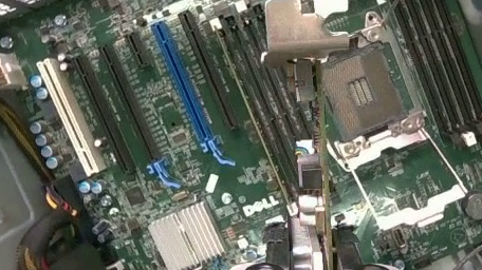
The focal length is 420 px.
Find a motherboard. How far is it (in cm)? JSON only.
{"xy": [198, 131], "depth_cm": 29.5}
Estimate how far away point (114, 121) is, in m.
0.300
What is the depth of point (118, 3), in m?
0.293
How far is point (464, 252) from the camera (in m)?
0.317
